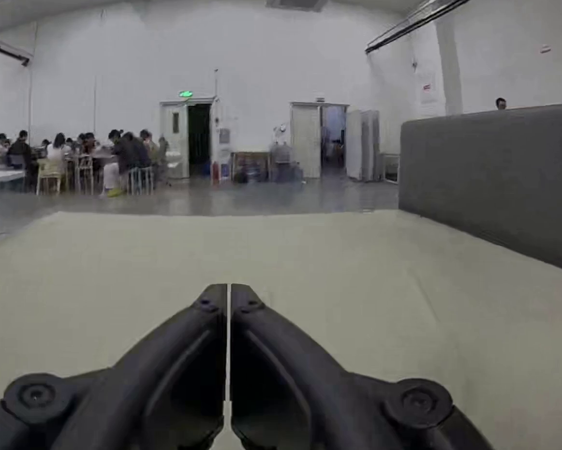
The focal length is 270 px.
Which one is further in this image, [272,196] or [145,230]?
[272,196]

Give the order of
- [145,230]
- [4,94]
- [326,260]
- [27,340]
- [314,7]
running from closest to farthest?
[27,340] → [326,260] → [145,230] → [314,7] → [4,94]

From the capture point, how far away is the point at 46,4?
3850 mm

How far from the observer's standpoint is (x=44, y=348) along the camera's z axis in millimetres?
342

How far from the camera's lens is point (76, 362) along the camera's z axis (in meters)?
0.34

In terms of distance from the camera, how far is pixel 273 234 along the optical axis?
3.673ft

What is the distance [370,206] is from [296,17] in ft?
19.55

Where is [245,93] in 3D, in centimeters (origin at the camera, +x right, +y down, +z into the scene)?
(-87.4, -351.8, 672.7)

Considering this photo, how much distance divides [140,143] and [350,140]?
541.1cm

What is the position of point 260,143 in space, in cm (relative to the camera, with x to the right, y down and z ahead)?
(-51.7, -218.0, 718.4)

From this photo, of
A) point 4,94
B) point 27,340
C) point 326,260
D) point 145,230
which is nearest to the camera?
point 27,340

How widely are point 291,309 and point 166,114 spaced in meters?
7.32

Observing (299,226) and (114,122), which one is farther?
(114,122)

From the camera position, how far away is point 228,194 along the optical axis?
5.25 meters

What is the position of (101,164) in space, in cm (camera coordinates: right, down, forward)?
(-341.8, -105.1, 440.2)

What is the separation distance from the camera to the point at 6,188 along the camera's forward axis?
151.31 inches

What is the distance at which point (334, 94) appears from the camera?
7.23 m

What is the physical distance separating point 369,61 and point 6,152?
9858 mm

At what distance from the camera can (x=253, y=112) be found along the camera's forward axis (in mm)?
6915

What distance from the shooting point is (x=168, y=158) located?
657.5 centimetres

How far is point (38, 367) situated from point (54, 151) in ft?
17.58

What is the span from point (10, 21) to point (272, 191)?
31.920ft

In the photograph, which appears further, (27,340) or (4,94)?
(4,94)
